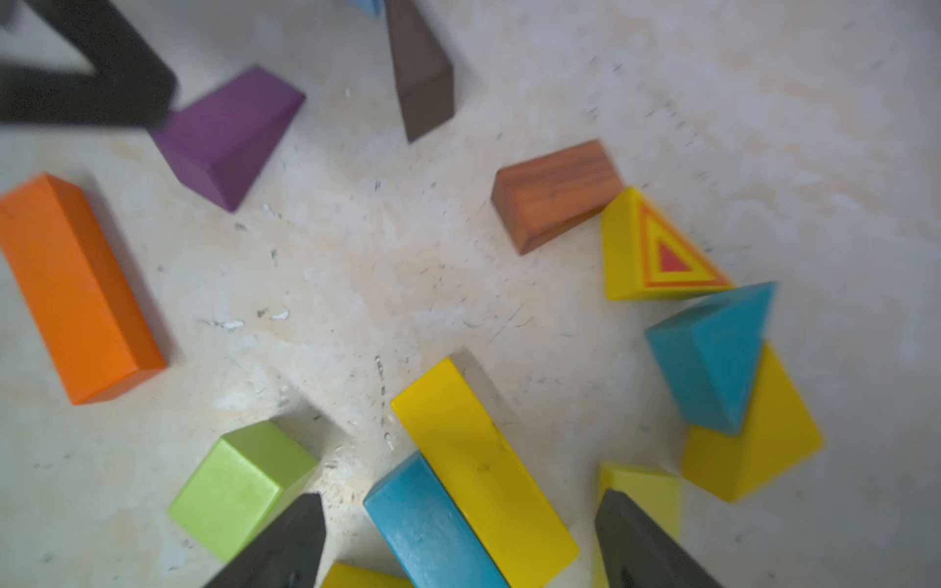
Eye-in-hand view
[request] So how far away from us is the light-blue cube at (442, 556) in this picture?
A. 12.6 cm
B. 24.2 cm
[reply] A
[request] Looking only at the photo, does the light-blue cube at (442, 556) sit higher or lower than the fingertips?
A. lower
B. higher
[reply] A
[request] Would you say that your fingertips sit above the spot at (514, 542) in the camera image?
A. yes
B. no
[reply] A
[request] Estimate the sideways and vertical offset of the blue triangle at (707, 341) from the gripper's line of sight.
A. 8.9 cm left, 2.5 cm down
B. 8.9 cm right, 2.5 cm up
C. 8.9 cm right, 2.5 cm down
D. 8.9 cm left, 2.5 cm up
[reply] B
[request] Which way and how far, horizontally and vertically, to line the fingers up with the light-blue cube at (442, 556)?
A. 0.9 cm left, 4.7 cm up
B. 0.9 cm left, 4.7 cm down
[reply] B
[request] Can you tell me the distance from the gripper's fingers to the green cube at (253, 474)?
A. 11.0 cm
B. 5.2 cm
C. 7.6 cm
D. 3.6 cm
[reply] C
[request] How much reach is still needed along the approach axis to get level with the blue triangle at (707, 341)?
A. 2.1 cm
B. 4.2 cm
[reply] B
